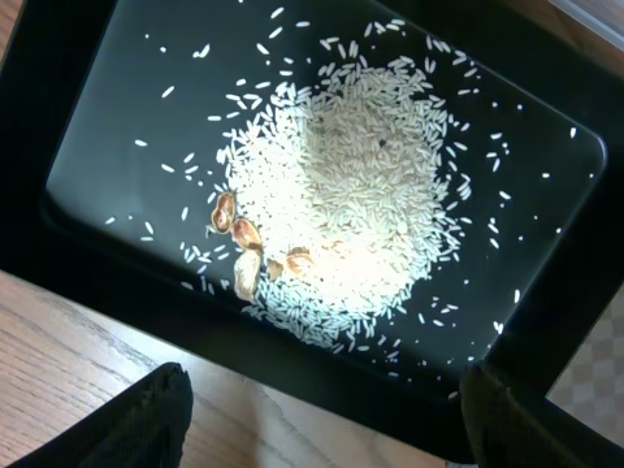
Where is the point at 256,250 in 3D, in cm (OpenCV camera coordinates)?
(-2.8, 0.8, 21.4)

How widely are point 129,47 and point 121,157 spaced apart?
0.166ft

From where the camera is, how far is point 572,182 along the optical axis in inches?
8.47

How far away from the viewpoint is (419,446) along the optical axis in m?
0.197

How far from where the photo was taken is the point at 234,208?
0.210 m

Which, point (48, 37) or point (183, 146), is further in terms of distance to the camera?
point (183, 146)

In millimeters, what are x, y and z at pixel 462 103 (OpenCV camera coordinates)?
(74, -64, 204)

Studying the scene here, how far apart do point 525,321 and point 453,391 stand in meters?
0.057

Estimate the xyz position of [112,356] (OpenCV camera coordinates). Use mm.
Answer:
(-109, 67, 232)

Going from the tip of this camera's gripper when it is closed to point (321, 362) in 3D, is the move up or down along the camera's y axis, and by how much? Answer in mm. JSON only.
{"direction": "down", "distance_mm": 35}

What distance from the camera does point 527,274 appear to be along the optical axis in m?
0.225

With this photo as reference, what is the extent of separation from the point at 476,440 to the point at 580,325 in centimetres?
14.5

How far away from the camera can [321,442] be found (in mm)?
247

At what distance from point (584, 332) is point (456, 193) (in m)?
0.088

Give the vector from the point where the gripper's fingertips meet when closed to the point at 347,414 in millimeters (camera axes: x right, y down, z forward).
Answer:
(15, 50, 101)

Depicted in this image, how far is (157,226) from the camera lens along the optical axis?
0.213 m

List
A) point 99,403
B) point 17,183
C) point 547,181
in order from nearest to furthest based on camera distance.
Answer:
point 17,183
point 547,181
point 99,403

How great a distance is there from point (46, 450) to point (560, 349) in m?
0.213

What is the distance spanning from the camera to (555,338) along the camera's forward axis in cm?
20.5

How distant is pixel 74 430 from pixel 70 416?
212 mm

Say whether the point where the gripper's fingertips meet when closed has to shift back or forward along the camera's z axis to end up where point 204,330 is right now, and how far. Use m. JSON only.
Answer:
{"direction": "forward", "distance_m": 0.108}

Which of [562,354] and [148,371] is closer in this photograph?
[562,354]

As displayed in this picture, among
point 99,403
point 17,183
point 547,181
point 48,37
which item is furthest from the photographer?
point 99,403

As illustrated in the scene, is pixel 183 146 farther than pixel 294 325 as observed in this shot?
No

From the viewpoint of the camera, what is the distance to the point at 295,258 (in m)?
0.215

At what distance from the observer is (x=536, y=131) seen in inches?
8.21

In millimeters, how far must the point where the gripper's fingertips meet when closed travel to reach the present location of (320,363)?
135
